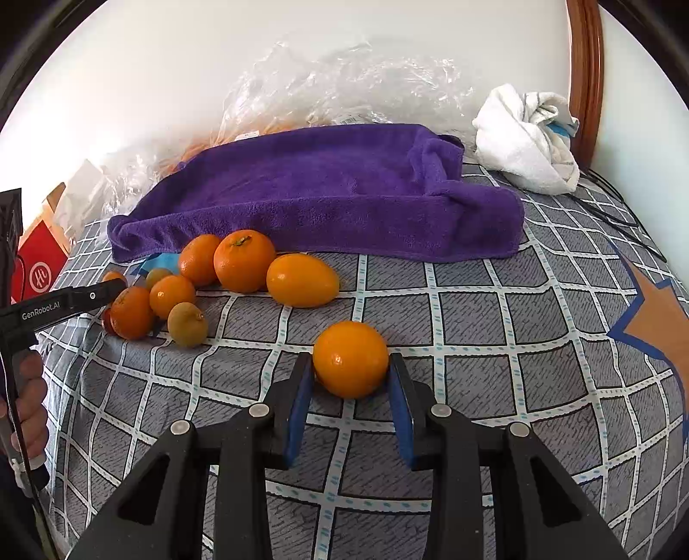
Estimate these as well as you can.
Where in the image do you see the purple towel, and how far from the camera (in centimetres)?
Answer: (327, 189), 23.5 centimetres
If I'm looking through this camera, how far away is the spot at (541, 275)?
Answer: Roughly 14.0 centimetres
